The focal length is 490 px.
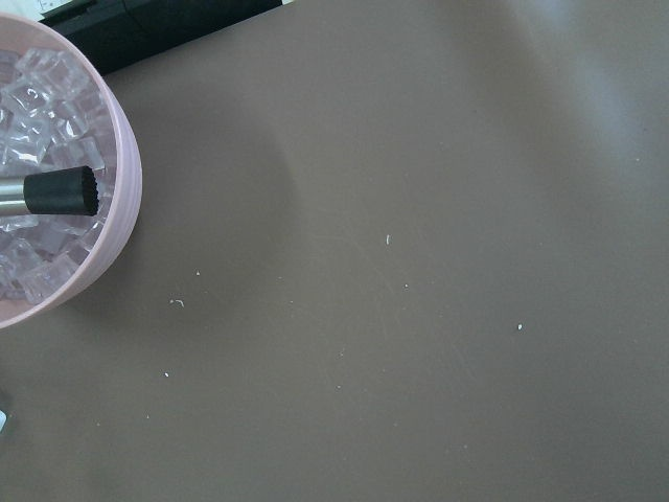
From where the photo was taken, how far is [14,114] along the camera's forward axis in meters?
0.321

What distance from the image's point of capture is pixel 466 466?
349 mm

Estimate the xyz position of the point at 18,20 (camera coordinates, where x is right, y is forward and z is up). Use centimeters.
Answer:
(-18.7, 28.5, 13.8)

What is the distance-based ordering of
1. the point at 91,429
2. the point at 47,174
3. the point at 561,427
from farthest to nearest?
the point at 91,429
the point at 561,427
the point at 47,174

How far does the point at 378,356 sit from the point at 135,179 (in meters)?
0.206

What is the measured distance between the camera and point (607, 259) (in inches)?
13.84

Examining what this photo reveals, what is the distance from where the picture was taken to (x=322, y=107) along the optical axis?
0.374 m

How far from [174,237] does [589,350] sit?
1.044 ft

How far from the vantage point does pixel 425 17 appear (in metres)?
0.373

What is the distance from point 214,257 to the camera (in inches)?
14.65

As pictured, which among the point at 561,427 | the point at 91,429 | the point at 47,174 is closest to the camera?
the point at 47,174

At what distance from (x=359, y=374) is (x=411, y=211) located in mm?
127

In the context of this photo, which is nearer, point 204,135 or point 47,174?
point 47,174

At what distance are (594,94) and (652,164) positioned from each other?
0.218 ft

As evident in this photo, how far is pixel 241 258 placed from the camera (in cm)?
37.1

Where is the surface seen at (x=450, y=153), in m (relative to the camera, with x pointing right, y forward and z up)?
(0.086, 0.365, 0.075)

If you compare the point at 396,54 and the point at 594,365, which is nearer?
the point at 594,365

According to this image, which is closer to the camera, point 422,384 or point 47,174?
point 47,174

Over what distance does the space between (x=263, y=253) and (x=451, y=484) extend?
0.710ft

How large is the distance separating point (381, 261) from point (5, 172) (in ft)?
0.862

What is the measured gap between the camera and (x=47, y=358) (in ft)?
1.233

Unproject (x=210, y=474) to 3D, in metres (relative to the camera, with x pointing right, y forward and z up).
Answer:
(-0.092, 0.361, -0.164)

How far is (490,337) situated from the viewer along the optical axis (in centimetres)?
35.4
